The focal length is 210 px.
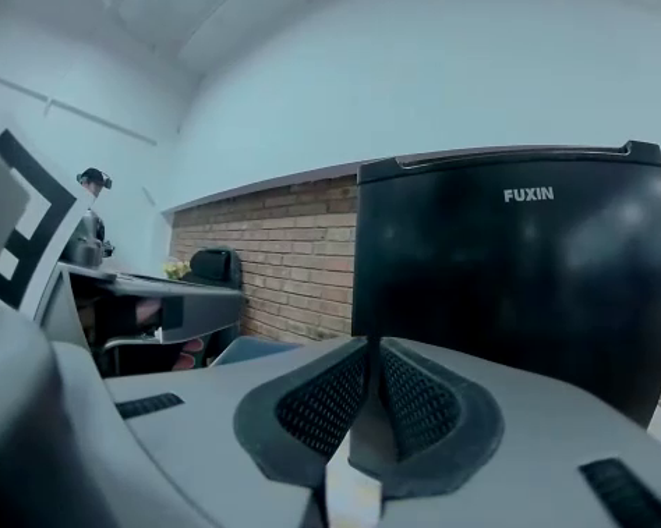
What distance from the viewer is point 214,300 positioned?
0.120 m

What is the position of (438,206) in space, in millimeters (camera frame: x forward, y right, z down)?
(203, 116, -61)

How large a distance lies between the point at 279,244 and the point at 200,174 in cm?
96.2

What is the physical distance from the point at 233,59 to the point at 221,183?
4.975 ft

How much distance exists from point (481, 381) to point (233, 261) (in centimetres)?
122.4

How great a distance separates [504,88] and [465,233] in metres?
0.643

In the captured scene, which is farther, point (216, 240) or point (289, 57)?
point (216, 240)

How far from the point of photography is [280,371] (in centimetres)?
7.8

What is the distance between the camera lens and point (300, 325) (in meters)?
0.945

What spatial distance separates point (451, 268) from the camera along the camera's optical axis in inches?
7.80

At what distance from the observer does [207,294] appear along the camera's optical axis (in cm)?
11.6

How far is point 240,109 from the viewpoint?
115.8 centimetres

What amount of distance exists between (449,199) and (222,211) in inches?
58.57

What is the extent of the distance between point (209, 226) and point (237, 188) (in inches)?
21.94

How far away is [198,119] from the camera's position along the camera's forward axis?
5.339ft

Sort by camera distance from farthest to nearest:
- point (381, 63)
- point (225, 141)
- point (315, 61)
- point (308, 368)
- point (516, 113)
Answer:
point (225, 141), point (315, 61), point (381, 63), point (516, 113), point (308, 368)

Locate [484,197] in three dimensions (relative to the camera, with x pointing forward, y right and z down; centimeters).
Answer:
(17.2, 15.6, -6.6)

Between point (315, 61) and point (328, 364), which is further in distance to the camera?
point (315, 61)

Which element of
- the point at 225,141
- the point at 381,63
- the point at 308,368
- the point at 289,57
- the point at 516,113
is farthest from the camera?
the point at 225,141

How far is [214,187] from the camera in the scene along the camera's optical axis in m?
1.222

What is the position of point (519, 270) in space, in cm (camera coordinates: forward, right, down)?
(15.6, 18.1, 1.2)

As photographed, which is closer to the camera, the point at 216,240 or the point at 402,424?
the point at 402,424

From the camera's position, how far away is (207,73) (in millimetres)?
1868
